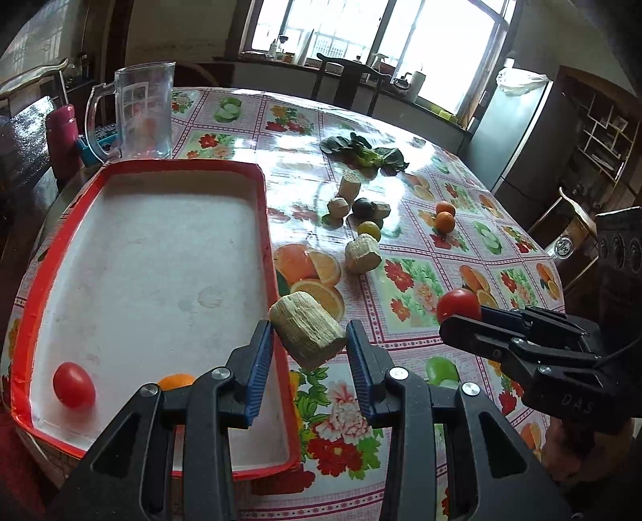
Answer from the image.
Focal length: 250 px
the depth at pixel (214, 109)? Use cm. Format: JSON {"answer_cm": 38.1}
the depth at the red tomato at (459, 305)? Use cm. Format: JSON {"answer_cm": 12.5}
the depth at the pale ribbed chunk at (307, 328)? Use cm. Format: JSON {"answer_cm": 10.9}
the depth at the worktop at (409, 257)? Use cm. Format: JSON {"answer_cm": 28.3}
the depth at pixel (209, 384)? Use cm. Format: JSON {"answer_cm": 7.1}
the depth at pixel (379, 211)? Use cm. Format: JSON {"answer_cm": 30.0}
